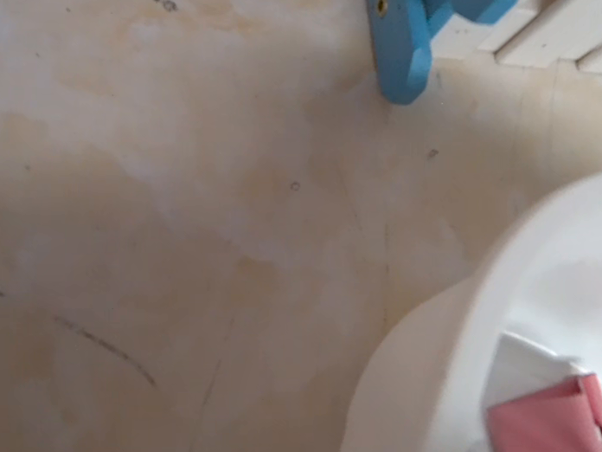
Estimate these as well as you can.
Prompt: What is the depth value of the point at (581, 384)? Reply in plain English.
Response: The depth is 5.5 in.

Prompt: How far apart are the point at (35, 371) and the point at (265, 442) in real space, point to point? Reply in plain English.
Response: The distance is about 1.9 in.

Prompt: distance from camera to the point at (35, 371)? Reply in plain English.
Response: About 4.7 in.

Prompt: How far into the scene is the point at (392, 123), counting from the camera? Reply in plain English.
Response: About 6.2 in.

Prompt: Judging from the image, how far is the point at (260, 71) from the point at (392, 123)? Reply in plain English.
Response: approx 1.5 in

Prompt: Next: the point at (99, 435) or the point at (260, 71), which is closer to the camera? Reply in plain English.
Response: The nearer one is the point at (99, 435).

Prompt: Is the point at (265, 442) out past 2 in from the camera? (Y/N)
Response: Y.

